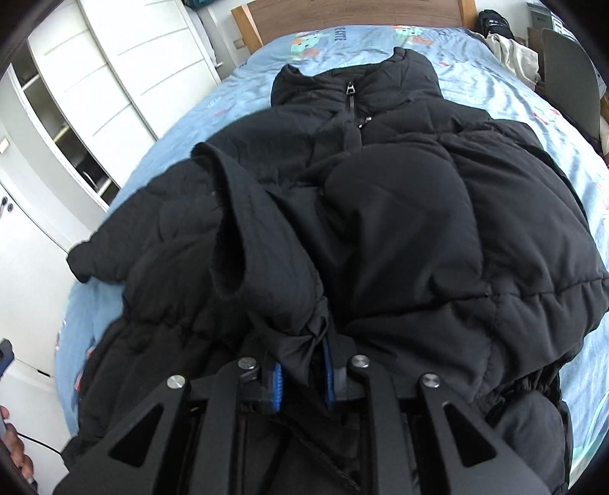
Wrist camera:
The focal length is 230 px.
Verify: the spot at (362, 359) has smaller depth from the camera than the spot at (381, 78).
yep
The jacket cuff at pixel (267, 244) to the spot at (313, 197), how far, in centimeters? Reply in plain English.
About 7 cm, straight-line.
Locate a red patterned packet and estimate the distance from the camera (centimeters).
The camera can't see the red patterned packet from here.
